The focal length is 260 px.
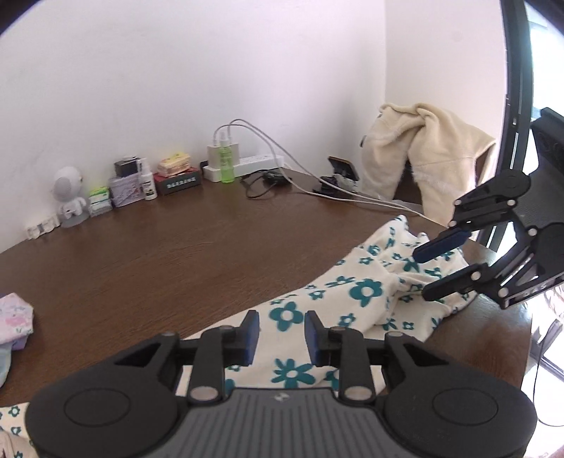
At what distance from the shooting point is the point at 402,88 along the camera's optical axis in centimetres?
95.5

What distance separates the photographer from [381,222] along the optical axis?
42.8cm

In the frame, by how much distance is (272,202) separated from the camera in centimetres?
49.2

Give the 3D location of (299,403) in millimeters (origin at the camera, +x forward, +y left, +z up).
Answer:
(54, -4, -35)

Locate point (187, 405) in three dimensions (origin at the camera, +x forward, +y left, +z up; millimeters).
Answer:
(54, 23, -37)

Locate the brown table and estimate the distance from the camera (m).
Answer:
[148,261], 0.330 m

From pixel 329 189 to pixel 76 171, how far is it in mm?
565

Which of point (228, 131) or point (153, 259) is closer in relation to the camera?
point (153, 259)

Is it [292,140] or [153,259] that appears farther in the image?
[292,140]

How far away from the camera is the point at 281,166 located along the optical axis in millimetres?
717

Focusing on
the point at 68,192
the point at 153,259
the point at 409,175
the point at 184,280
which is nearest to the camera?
the point at 184,280

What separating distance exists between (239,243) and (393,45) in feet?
4.084

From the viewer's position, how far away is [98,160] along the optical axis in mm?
485

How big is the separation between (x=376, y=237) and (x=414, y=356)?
250mm

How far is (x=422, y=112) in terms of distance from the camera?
657 mm

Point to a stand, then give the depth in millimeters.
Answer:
[340,171], 554 millimeters

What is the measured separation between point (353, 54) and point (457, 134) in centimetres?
55.7

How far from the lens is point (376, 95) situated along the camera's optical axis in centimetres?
100.1

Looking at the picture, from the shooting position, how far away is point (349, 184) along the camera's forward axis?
0.501 metres
